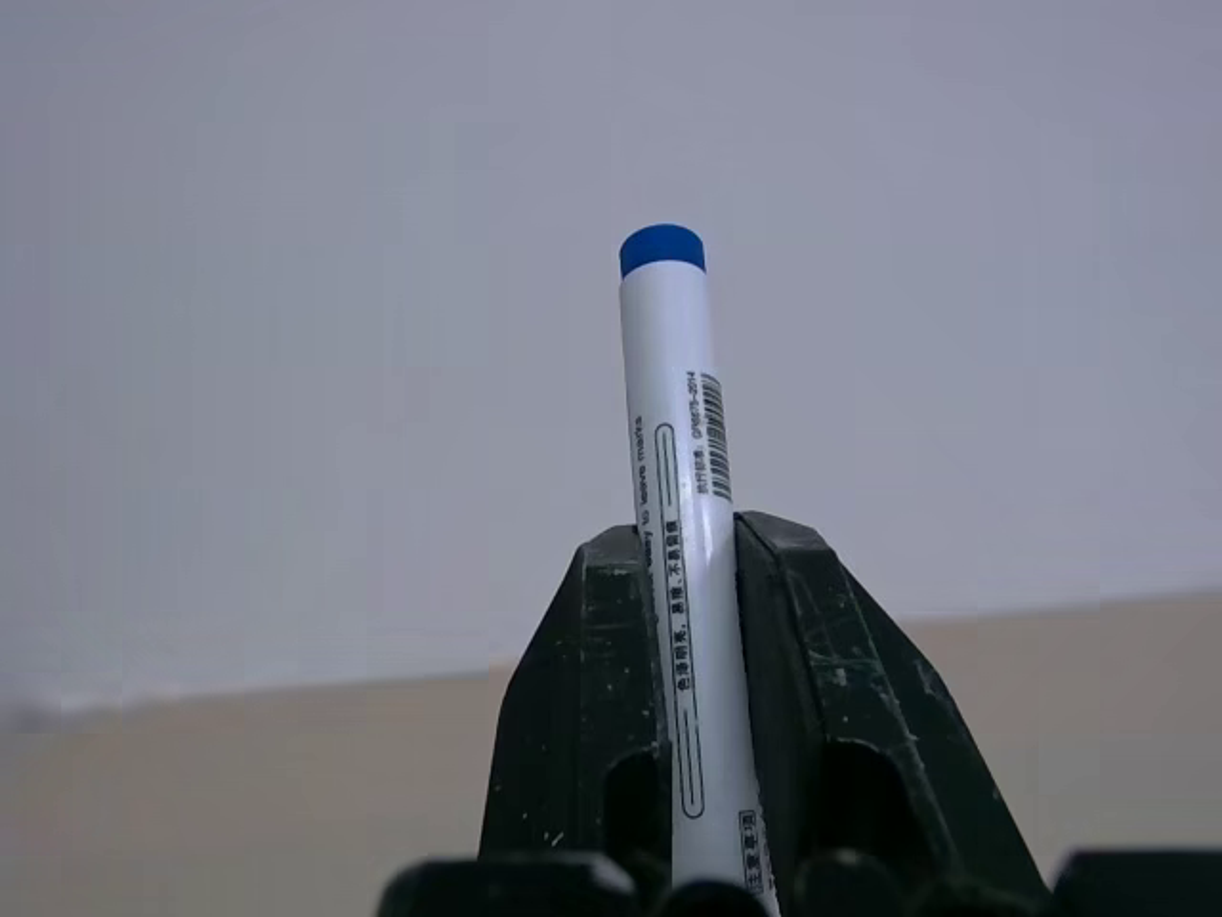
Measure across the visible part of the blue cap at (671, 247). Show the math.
Actual size ≈ 1.2 cm
Edges: (619, 253), (700, 245)
Size in the image = √((700 - 619)² + (253 - 245)²) = 81 px
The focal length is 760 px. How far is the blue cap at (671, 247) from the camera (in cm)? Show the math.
Depth = focal length · actual size / size in the image = 760 · 1.2 / 81 = 11.3 cm
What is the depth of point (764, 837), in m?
0.080
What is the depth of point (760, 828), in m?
0.081
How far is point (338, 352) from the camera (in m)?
0.579
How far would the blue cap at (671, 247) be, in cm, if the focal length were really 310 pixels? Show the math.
Depth = focal length · actual size / size in the image = 310 · 1.2 / 81 = 4.6 cm
